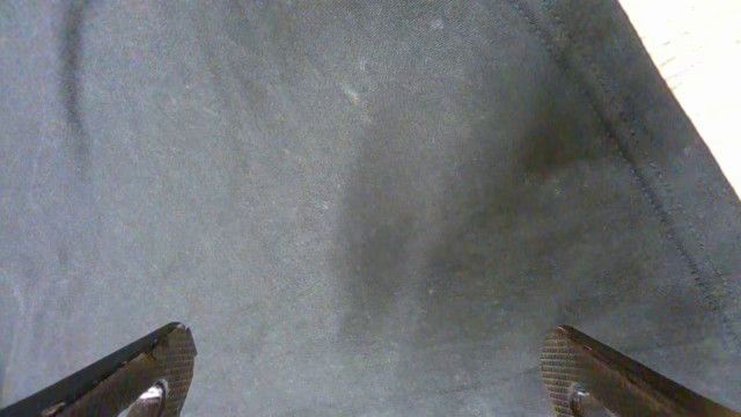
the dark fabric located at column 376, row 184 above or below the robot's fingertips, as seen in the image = above
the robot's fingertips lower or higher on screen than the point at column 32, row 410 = higher
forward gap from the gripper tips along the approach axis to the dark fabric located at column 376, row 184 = 7.8 cm
